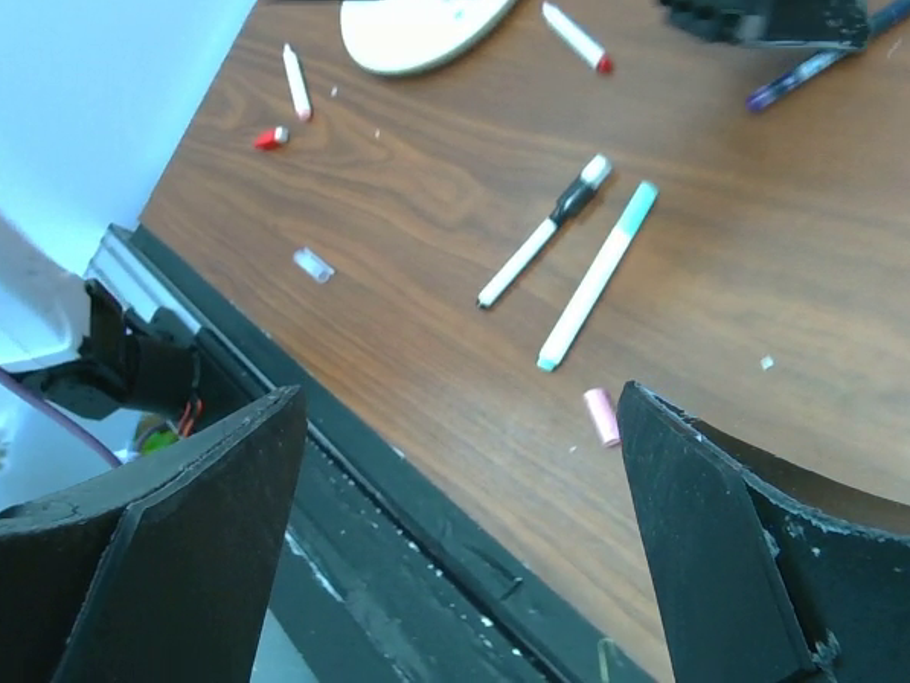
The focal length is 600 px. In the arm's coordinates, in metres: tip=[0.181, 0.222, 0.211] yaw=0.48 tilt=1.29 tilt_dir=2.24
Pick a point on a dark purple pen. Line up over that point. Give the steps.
Dark purple pen: at (901, 8)
Going straight down, the gripper lands at: (675, 475)
Offset right in the image ≈ 0.143 m
Offset up in the image ≈ 0.221 m
Image right, in the arm's axes = (cos(yaw), sin(yaw)) = (cos(0.48), sin(0.48)) = (0.887, 0.462)
Image up, in the arm's axes = (-sin(yaw), cos(yaw)) = (-0.462, 0.887)
Move = offset right · image right + offset up · image up = 0.143 · (0.887, 0.462) + 0.221 · (-0.462, 0.887) = (0.025, 0.262) m
Target = tip + move = (0.181, 0.222) + (0.025, 0.262) = (0.206, 0.484) m
Length of the move = √(0.025² + 0.262²) = 0.263 m
Lined up before moving (within 0.02 m)? 0.263 ≥ 0.02, so no
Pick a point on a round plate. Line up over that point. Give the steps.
Round plate: at (413, 31)
Going straight down, the gripper lands at: (675, 475)
Offset right in the image ≈ -0.163 m
Offset up in the image ≈ 0.369 m
Image right, in the arm's axes = (cos(yaw), sin(yaw)) = (cos(0.48), sin(0.48)) = (0.887, 0.462)
Image up, in the arm's axes = (-sin(yaw), cos(yaw)) = (-0.462, 0.887)
Move = offset right · image right + offset up · image up = -0.163 · (0.887, 0.462) + 0.369 · (-0.462, 0.887) = (-0.315, 0.252) m
Target = tip + move = (0.181, 0.222) + (-0.315, 0.252) = (-0.134, 0.474) m
Length of the move = √((-0.315)² + 0.252²) = 0.403 m
Lined up before moving (within 0.02 m)? 0.403 ≥ 0.02, so no
